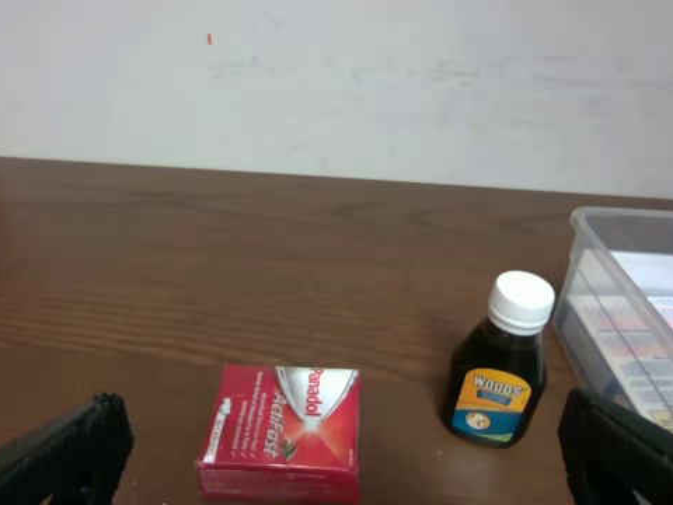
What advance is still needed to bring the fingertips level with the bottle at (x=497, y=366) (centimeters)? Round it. 12cm
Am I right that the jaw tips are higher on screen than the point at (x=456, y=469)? yes
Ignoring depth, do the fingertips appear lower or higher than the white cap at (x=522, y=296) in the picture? lower
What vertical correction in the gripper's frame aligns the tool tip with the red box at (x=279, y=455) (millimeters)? 127mm down
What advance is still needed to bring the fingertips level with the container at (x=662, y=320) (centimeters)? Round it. 14cm
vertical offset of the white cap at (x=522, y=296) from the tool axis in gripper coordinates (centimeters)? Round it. 5cm down
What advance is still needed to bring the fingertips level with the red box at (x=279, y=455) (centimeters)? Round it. 10cm
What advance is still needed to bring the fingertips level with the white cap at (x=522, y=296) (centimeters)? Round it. 13cm
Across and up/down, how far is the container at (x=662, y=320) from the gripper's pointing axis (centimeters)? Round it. 18cm right, then 7cm down
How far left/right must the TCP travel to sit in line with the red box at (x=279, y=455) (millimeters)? 28mm left
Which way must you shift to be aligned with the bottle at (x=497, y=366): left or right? right
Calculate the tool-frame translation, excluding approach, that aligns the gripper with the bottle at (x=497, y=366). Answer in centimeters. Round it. 9cm right, then 9cm down
